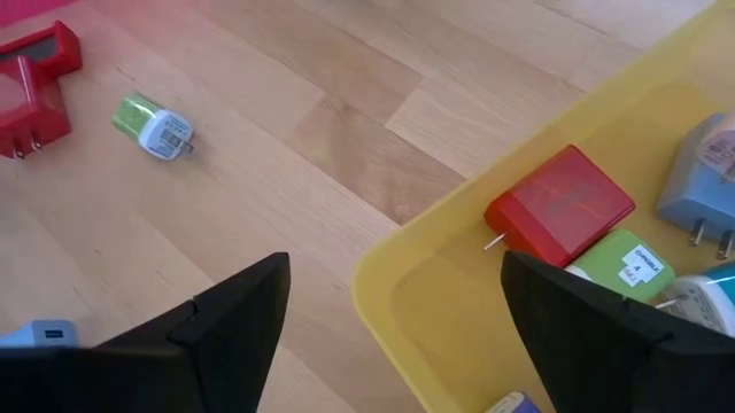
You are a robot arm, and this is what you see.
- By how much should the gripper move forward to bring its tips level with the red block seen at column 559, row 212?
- About 7.4 centimeters
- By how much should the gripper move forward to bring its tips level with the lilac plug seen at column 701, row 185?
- About 7.7 centimeters
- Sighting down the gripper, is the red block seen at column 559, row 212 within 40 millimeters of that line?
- No
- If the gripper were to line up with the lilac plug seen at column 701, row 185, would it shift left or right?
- Right
